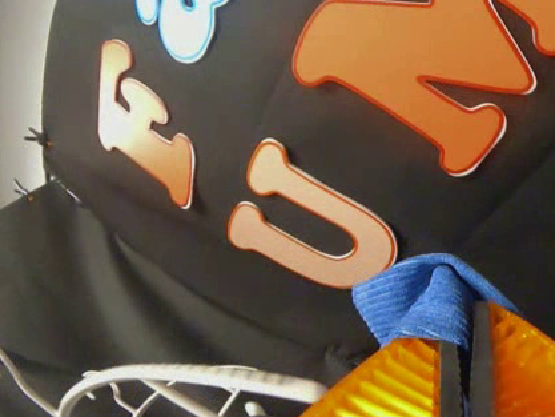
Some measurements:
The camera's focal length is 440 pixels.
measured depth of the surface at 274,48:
0.591 m
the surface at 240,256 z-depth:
0.940 m
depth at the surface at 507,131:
0.478 m
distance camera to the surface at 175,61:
0.725 m
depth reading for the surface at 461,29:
0.433 m
